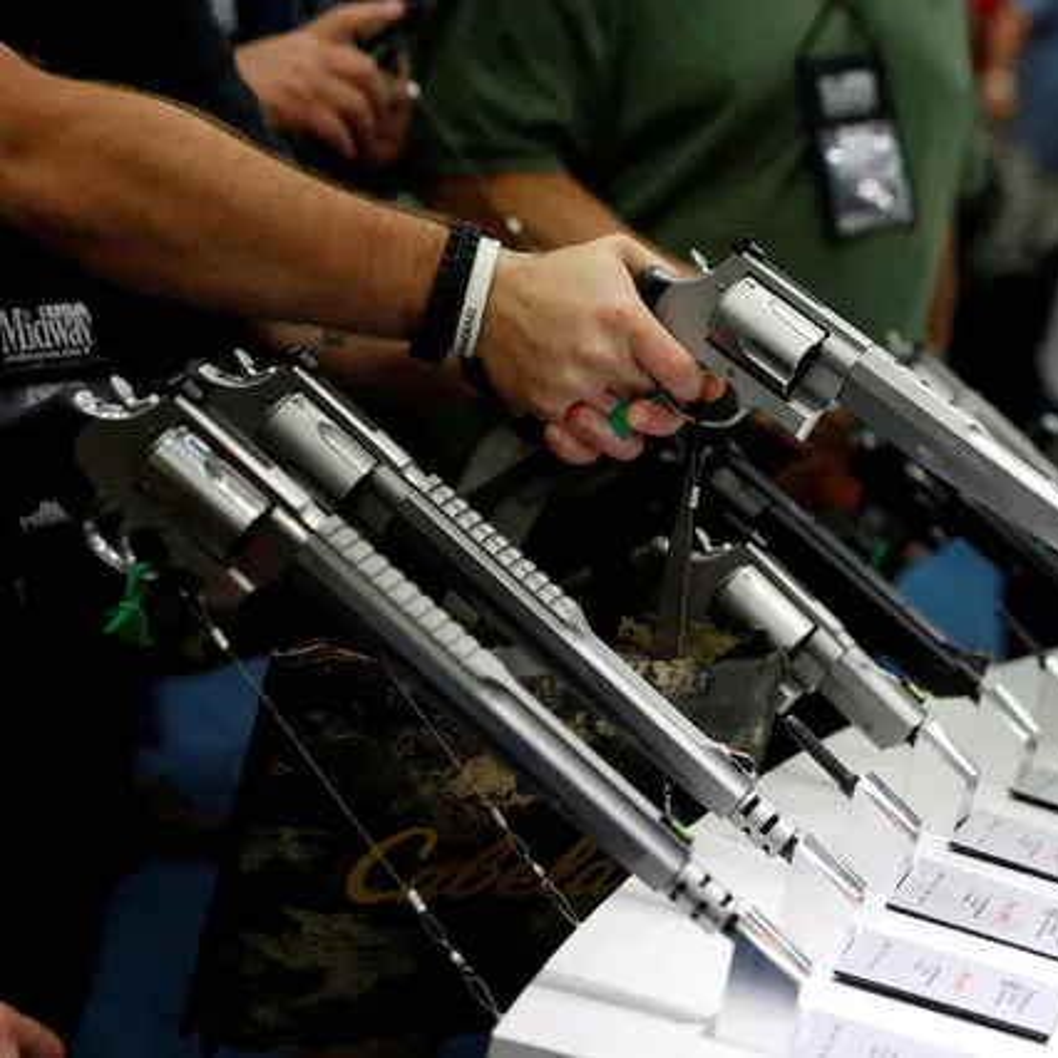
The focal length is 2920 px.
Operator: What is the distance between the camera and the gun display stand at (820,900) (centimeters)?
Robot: Estimated at 140.2 centimeters.
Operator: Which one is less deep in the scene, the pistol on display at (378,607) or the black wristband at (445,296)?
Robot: the pistol on display
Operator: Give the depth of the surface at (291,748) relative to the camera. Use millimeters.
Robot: That's 1402 millimeters.
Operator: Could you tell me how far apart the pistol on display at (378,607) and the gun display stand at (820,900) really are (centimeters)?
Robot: They're about 27.7 centimeters apart.
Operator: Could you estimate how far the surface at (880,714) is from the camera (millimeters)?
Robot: Close to 1560 millimeters.
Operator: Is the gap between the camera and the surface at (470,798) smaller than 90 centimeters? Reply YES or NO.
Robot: NO
